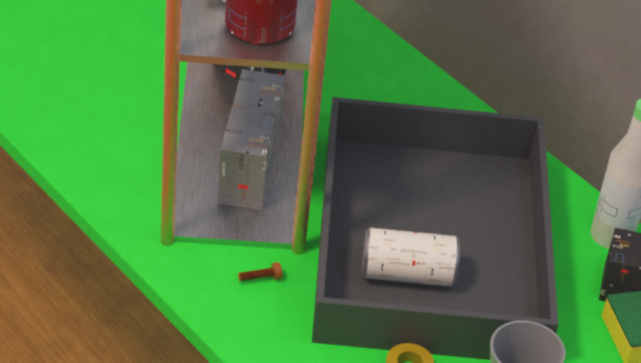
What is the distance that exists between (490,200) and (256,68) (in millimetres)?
395

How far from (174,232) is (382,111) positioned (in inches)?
13.94

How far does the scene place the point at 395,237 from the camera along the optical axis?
7.012 feet

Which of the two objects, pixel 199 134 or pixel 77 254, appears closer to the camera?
pixel 199 134

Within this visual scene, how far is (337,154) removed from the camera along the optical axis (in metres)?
2.349

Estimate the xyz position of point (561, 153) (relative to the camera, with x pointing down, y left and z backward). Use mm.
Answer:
(-47, -398, -2736)

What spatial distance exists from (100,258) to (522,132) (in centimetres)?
130.6

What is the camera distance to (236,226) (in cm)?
221.3

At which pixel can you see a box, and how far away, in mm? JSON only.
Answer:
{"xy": [251, 139], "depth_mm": 2195}

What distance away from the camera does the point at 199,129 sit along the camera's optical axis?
7.720ft

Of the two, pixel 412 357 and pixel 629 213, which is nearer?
pixel 412 357

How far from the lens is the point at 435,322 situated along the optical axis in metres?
2.046

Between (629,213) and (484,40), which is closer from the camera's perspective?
(629,213)

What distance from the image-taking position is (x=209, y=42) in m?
2.008

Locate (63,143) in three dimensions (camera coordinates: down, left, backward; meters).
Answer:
(-0.054, 0.362, -2.324)

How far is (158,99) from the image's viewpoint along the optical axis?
2412 mm

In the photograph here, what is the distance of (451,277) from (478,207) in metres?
0.186

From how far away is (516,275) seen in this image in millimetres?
2198
